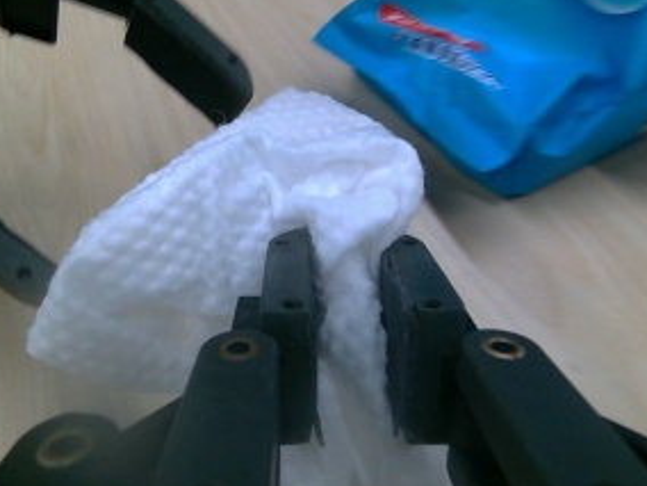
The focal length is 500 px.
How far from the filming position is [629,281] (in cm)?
18.1

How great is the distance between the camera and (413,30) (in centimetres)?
20.1

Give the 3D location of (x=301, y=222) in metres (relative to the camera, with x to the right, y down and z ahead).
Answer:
(-0.004, -0.003, 0.084)

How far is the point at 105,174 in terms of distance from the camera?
24.5 cm

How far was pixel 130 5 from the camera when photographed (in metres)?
0.138

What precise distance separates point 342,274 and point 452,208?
5.37 inches

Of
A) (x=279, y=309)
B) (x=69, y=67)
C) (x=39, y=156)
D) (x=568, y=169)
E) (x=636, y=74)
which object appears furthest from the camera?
(x=69, y=67)

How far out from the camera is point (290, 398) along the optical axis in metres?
0.069

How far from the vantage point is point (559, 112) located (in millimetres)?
174

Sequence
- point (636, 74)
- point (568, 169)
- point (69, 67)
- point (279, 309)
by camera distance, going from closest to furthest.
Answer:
1. point (279, 309)
2. point (636, 74)
3. point (568, 169)
4. point (69, 67)

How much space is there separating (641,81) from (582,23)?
2.8 centimetres

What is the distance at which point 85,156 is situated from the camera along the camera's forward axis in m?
0.255

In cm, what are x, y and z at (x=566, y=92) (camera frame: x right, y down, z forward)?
(8.2, -5.1, 17.1)

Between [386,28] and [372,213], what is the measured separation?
6.02 inches

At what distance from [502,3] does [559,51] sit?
0.097 ft

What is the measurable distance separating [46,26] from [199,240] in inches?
3.84

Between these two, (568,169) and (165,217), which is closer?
(165,217)

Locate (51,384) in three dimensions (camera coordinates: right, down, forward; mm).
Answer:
(-106, 55, 187)

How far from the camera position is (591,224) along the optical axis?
195 millimetres

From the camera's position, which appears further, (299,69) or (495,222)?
(299,69)

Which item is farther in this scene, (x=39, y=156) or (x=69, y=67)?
(x=69, y=67)

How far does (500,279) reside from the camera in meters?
0.187

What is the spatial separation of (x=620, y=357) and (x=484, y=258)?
0.179ft
